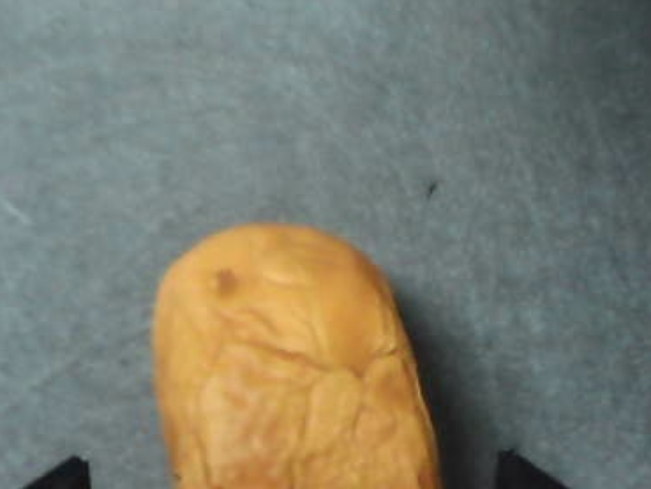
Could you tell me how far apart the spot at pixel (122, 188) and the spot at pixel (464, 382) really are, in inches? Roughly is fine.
4 inches
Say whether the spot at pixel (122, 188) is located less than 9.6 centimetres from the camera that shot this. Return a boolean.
false
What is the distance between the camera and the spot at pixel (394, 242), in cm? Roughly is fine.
19 centimetres
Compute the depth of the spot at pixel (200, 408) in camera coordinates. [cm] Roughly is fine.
13 centimetres
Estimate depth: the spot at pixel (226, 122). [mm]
200 millimetres
